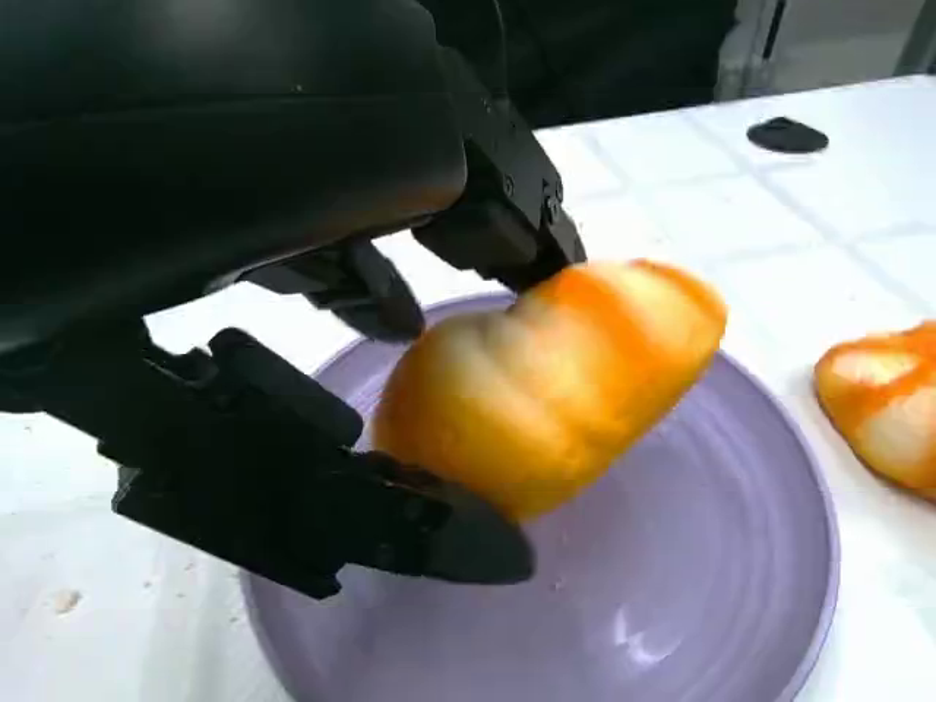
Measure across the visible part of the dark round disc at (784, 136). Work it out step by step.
True size ≈ 5.8 cm
Endpoints: (746, 136), (825, 136)
Size in pixels = 825 - 746 = 79 px
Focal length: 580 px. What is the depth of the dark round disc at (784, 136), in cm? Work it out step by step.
Depth = focal length × true size / size in pixels = 580 × 5.8 / 79 = 42.6 cm
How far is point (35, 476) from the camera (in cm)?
24.3
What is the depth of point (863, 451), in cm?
21.5
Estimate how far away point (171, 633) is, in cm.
19.0
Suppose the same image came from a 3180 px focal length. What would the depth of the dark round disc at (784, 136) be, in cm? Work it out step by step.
Depth = focal length × true size / size in pixels = 3180 × 5.8 / 79 = 233.5 cm
